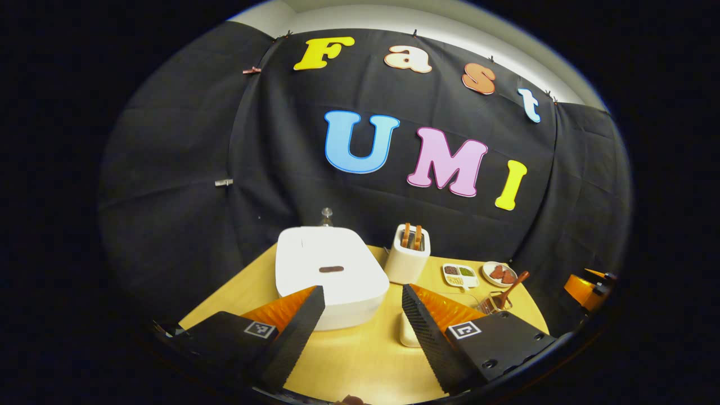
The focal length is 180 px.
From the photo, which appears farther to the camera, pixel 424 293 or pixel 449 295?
pixel 449 295

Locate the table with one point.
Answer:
(360,360)

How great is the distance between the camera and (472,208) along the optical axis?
742 millimetres

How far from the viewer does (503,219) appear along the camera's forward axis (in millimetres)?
729

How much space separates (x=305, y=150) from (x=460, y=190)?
0.732m

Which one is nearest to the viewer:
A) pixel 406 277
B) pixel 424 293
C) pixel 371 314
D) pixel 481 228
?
pixel 424 293

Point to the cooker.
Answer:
(329,276)

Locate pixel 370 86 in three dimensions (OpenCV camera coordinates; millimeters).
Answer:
(39, -606, 632)

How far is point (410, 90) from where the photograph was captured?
2.039 ft

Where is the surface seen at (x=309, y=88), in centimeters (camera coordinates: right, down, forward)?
(-24.7, -63.1, 64.5)

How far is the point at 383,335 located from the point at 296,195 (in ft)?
2.343

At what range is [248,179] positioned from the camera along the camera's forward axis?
0.771 meters

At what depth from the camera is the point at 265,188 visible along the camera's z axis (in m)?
0.797

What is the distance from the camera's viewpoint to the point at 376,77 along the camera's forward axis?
61.2cm

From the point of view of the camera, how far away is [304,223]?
828 millimetres

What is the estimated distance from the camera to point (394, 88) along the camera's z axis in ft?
2.057

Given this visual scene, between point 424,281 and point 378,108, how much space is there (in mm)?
821

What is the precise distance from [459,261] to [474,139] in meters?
0.645

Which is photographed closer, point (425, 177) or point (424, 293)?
point (424, 293)
